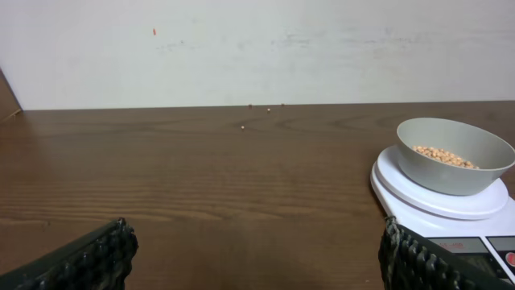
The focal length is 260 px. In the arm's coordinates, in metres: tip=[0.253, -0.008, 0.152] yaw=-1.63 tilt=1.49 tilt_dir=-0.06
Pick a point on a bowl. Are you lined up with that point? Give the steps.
Bowl: at (455, 157)
Where the gripper would land if it went straight down: below the picture
Gap right in the picture ≈ 0.254 m
Gap up in the picture ≈ 0.218 m
Picture right, in the arm's axes = (cos(yaw), sin(yaw)) = (cos(-1.63), sin(-1.63)) = (-0.059, -0.998)
Picture up, in the arm's axes = (-sin(yaw), cos(yaw)) = (0.998, -0.059)
Move = gap right · picture right + gap up · picture up = 0.254 · (-0.059, -0.998) + 0.218 · (0.998, -0.059) = (0.203, -0.266) m
Goal = tip + move = (0.253, -0.008) + (0.203, -0.266) = (0.456, -0.274) m
Distance to move = √(0.203² + (-0.266)²) = 0.335 m
Lined up (within 0.02 m)? 0.335 ≥ 0.02, so no
